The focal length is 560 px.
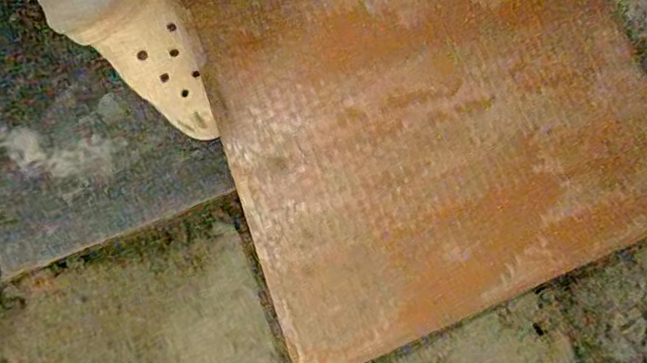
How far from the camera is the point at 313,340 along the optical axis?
40.2 centimetres

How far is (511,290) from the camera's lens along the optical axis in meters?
0.441

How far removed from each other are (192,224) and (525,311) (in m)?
0.286

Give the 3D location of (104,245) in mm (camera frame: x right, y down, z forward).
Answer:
(-178, 51, 491)

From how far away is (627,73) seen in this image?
1.715ft

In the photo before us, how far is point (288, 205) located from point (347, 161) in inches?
2.31

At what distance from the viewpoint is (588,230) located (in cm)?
46.5

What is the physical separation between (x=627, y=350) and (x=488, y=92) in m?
0.256

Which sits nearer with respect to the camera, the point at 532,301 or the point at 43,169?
the point at 532,301

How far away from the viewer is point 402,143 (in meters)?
0.454

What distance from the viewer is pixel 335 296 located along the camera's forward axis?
41.3 cm

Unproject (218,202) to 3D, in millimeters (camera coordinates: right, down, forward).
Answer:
(-88, 17, 494)

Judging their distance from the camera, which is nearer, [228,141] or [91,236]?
[228,141]

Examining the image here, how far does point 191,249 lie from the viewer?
1.594 ft

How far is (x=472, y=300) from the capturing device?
0.433 metres

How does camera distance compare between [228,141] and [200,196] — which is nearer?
[228,141]

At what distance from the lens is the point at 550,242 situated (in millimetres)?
455

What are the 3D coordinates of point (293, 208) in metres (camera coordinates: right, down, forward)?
(-0.021, 0.019, 0.423)

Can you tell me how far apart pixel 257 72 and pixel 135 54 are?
10.1cm

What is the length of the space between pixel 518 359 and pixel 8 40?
0.521 m

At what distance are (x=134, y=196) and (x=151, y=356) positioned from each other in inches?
5.16
